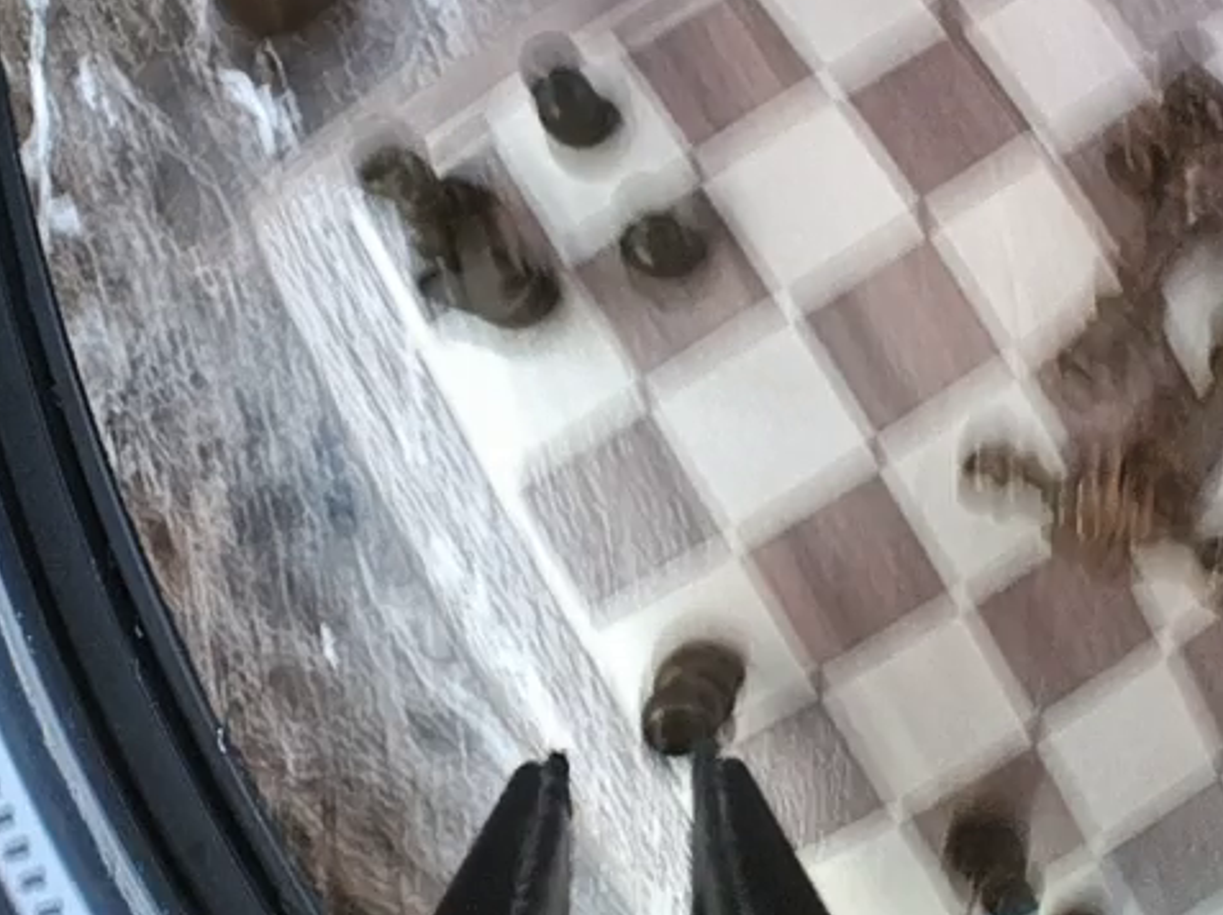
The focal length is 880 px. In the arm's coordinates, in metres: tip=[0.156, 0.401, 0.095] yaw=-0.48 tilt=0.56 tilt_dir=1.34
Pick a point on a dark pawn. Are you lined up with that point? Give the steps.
Dark pawn: pixel (580, 119)
Spot straight below the gripper: (651, 746)
Gap right in the picture ~ -0.016 m
Gap up in the picture ~ 0.099 m
Picture right, in the arm's axes = (cos(yaw), sin(yaw)) = (cos(-0.48), sin(-0.48)) = (0.887, -0.462)
Picture up, in the arm's axes = (-sin(yaw), cos(yaw)) = (0.462, 0.887)
Move = gap right * picture right + gap up * picture up = -0.016 * (0.887, -0.462) + 0.099 * (0.462, 0.887) = (0.032, 0.095) m
Goal = tip + move = (0.156, 0.401) + (0.032, 0.095) = (0.188, 0.496) m
Distance to move = sqrt(0.032**2 + 0.095**2) = 0.100 m
Lined up (within 0.02 m)? 0.100 >= 0.02, so no
